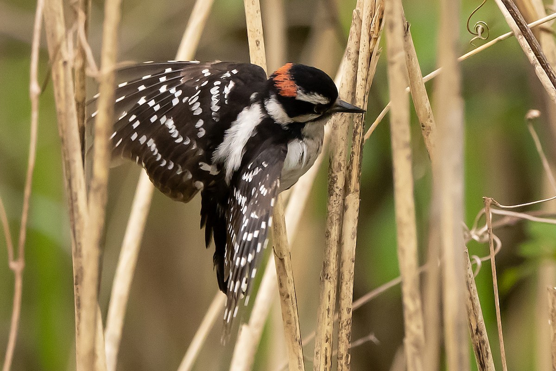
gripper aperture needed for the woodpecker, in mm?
about 89 mm
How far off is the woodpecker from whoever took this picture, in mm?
about 388 mm
